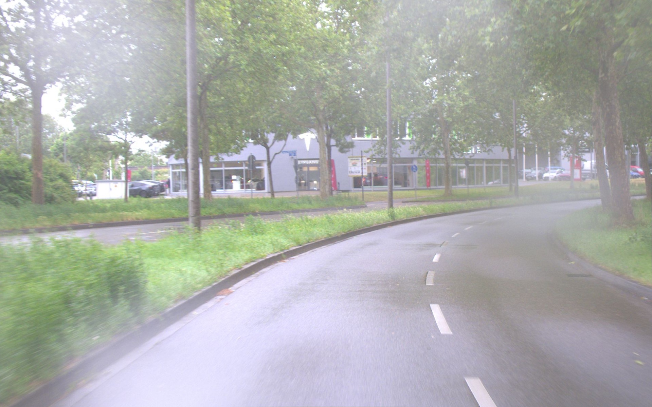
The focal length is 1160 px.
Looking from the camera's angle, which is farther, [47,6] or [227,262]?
[47,6]

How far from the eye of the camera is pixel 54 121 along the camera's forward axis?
1629 inches

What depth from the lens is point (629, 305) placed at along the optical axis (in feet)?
52.5

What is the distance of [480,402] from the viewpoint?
8.51 metres

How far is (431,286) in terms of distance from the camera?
60.7 feet

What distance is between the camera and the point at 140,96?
4688 centimetres

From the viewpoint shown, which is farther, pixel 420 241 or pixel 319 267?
pixel 420 241

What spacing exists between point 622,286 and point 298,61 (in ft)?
115

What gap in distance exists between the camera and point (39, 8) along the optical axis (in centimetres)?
3751

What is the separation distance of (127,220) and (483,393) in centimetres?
3477

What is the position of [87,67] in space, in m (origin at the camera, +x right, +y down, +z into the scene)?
(-7.69, -4.25, 37.79)

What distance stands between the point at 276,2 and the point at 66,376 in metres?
44.2

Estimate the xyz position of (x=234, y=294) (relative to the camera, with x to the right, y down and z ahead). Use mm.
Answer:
(-1259, 1344, 16452)

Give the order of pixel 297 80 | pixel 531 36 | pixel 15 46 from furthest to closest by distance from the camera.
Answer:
pixel 297 80, pixel 15 46, pixel 531 36

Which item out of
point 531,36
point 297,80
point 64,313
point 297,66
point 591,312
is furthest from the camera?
point 297,80

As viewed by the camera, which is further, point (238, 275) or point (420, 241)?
point (420, 241)

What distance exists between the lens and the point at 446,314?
14.6 m

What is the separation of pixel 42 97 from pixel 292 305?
2802 centimetres

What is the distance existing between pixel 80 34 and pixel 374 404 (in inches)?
1320

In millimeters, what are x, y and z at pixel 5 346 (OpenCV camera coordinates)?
(-2149, 986, 7858)

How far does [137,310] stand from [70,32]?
29409 millimetres

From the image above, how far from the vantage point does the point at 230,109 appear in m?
56.1

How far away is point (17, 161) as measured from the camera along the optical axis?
5745 cm
